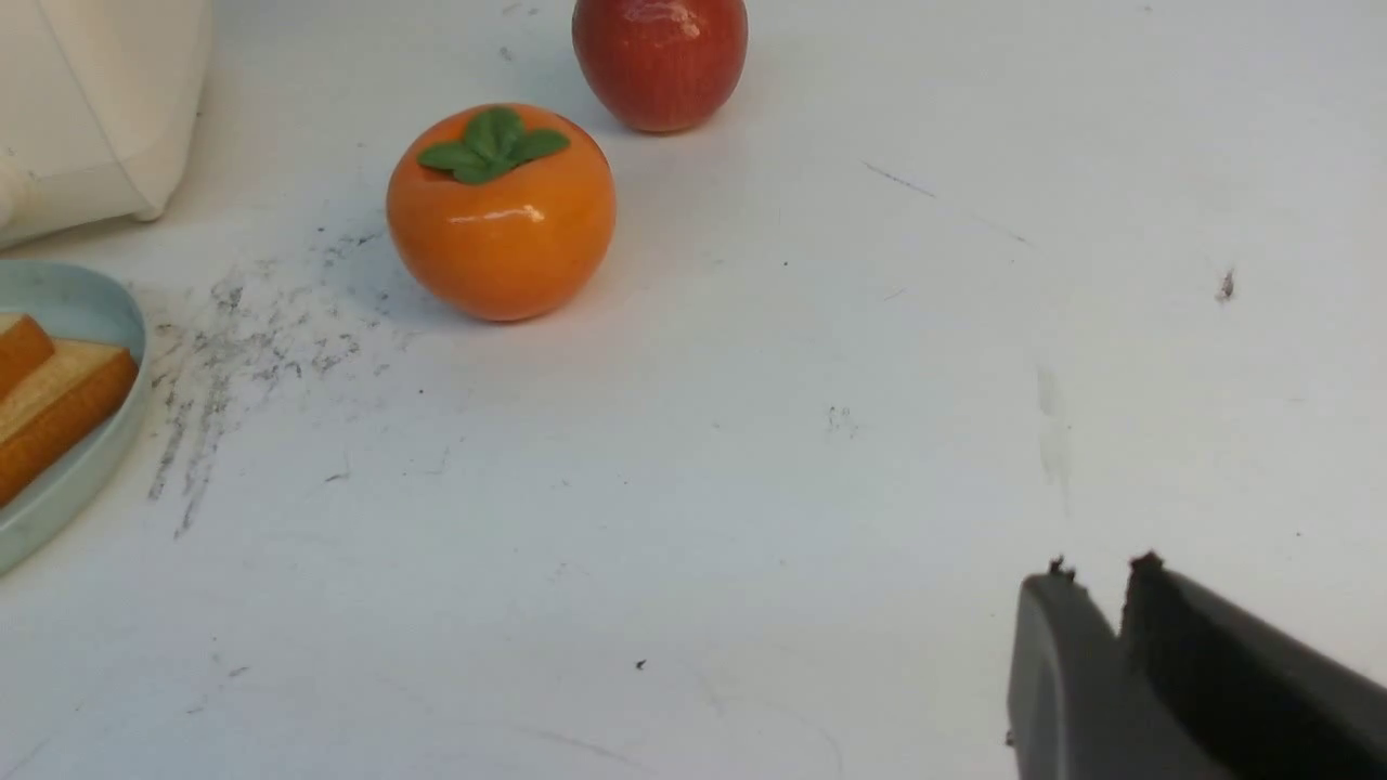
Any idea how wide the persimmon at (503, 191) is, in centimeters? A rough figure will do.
8
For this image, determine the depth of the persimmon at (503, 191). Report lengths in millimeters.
334
